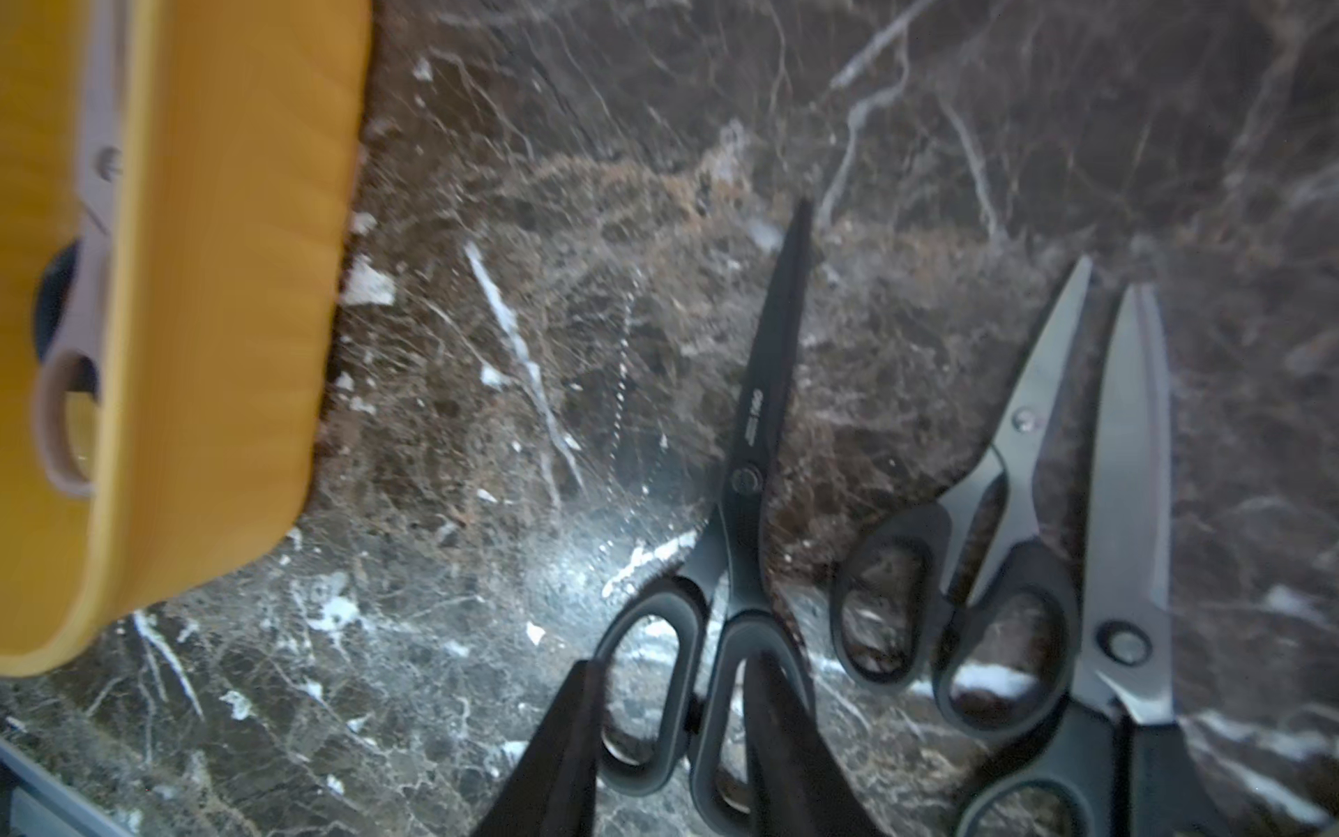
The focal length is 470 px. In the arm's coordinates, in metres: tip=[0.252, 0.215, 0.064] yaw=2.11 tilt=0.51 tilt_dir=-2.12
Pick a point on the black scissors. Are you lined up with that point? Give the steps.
Black scissors: pixel (676, 597)
Spot straight below the gripper: (709, 591)
Offset right in the picture ≈ -0.010 m
Offset up in the picture ≈ -0.002 m
Picture right, in the arm's axes = (cos(yaw), sin(yaw)) = (cos(2.11), sin(2.11)) = (-0.513, 0.858)
Picture up, in the arm's axes = (-sin(yaw), cos(yaw)) = (-0.858, -0.513)
Move = offset right × picture right + offset up × picture up = -0.010 × (-0.513, 0.858) + (-0.002) × (-0.858, -0.513) = (0.007, -0.008) m
Goal = tip + move = (0.252, 0.215) + (0.007, -0.008) = (0.259, 0.207) m
Length of the move = √(0.007² + (-0.008)²) = 0.011 m
Lined up (within 0.02 m)? 0.011 < 0.02, so yes
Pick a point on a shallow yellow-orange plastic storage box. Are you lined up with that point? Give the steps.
Shallow yellow-orange plastic storage box: pixel (244, 88)
Spot straight below the gripper: (709, 591)
Offset right in the picture ≈ -0.113 m
Offset up in the picture ≈ 0.127 m
Picture right, in the arm's axes = (cos(yaw), sin(yaw)) = (cos(2.11), sin(2.11)) = (-0.513, 0.858)
Picture up, in the arm's axes = (-sin(yaw), cos(yaw)) = (-0.858, -0.513)
Move = offset right × picture right + offset up × picture up = -0.113 × (-0.513, 0.858) + 0.127 × (-0.858, -0.513) = (-0.051, -0.162) m
Goal = tip + move = (0.252, 0.215) + (-0.051, -0.162) = (0.201, 0.053) m
Length of the move = √((-0.051)² + (-0.162)²) = 0.170 m
Lined up (within 0.02 m)? 0.170 ≥ 0.02, so no
